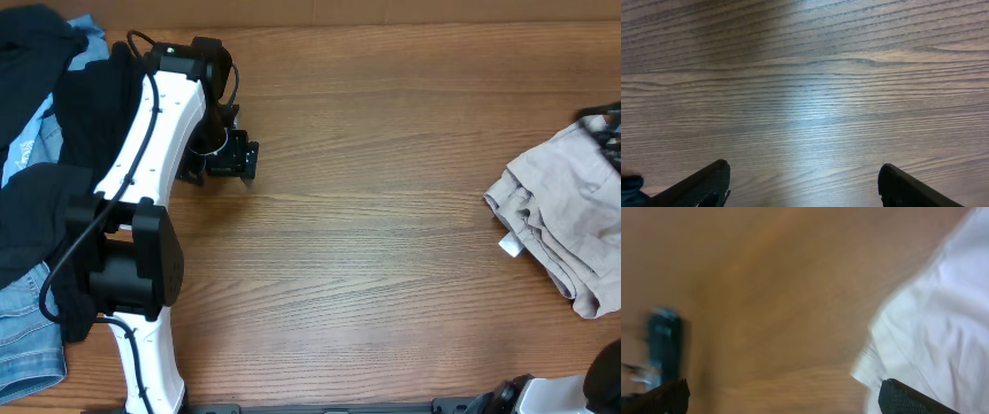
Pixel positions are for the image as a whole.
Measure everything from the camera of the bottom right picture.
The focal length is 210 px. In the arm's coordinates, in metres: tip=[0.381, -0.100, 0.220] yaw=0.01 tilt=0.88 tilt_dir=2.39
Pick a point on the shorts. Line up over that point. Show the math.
Shorts: pixel (938, 314)
Going straight down, the gripper lands at: (901, 358)
Error right in the image ~ 0.044 m
Error up in the image ~ 0.054 m
Image right, in the arm's axes = (cos(yaw), sin(yaw)) = (cos(0.01), sin(0.01)) = (1.000, 0.010)
Image up, in the arm's axes = (-sin(yaw), cos(yaw)) = (-0.010, 1.000)
Move = error right * image right + error up * image up = 0.044 * (1.000, 0.010) + 0.054 * (-0.010, 1.000) = (0.043, 0.054) m
Goal = tip + move = (0.381, -0.100) + (0.043, 0.054) = (0.424, -0.046) m
Length of the move = sqrt(0.043**2 + 0.054**2) = 0.069 m
Lined up to begin with (within 0.02 m)? 0.069 >= 0.02, so no
